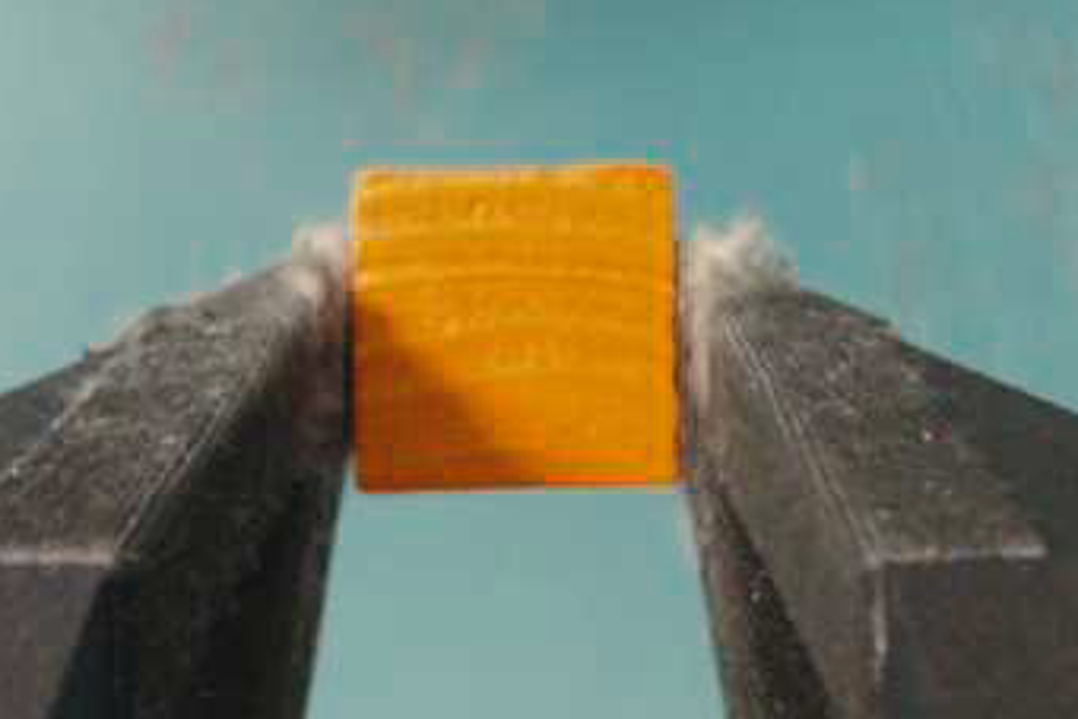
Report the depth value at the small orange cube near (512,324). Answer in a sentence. From the lens, the small orange cube near (512,324) is about 0.139 meters away.
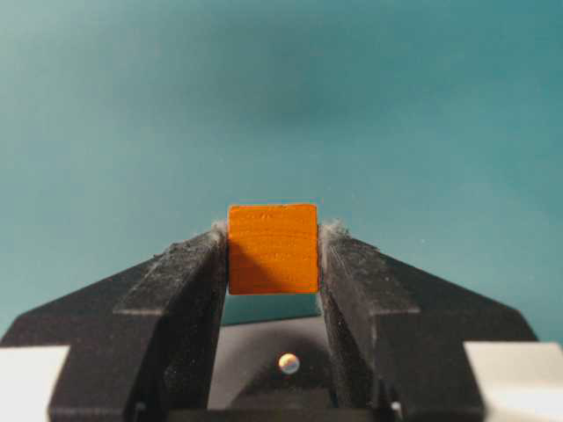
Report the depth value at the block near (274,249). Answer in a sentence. From the lens, the block near (274,249) is about 0.139 meters away.
